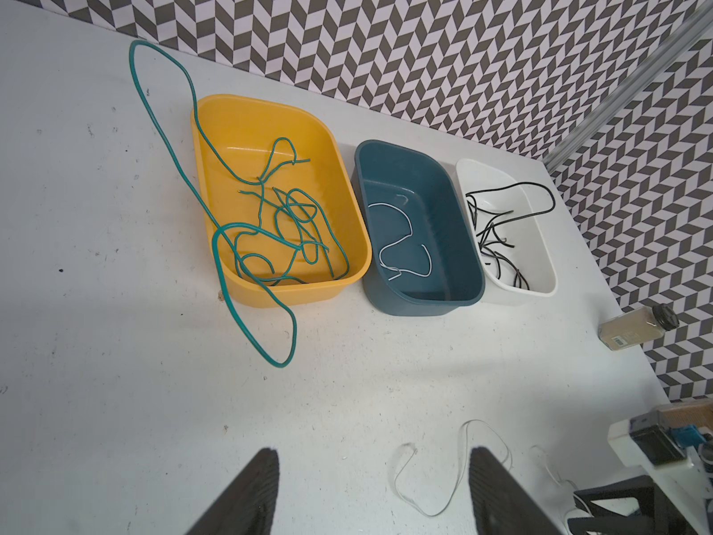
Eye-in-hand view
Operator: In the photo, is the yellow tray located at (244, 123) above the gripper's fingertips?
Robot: yes
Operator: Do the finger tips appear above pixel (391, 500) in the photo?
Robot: yes
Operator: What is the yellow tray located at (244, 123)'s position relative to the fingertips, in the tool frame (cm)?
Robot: left: 15.6, up: 9.7, forward: 38.3
